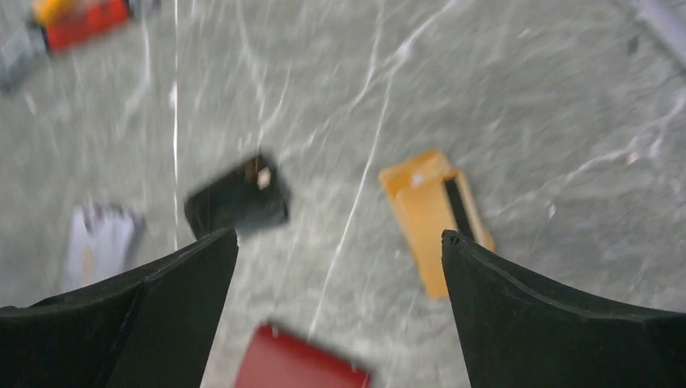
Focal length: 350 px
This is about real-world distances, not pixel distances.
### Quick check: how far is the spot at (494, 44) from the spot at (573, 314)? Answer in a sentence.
As the crow flies, the spot at (494, 44) to the spot at (573, 314) is 30 centimetres.

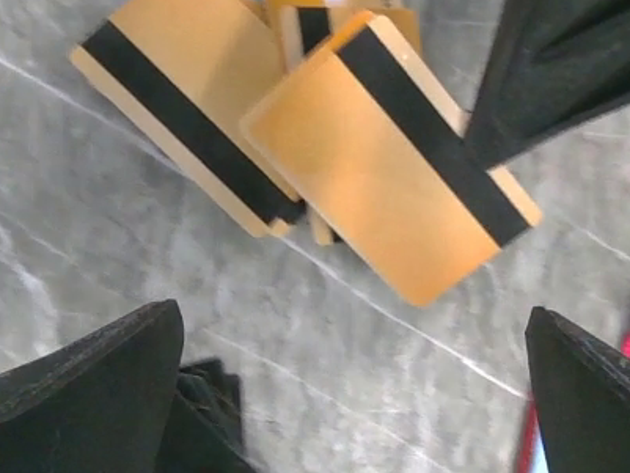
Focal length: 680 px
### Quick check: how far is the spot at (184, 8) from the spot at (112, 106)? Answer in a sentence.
As the crow flies, the spot at (184, 8) to the spot at (112, 106) is 4 centimetres.

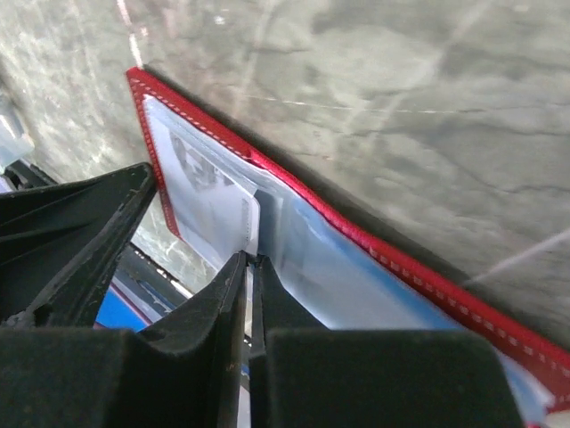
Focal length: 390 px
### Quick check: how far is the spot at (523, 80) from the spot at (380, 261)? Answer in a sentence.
As the crow flies, the spot at (523, 80) to the spot at (380, 261) is 6 centimetres.

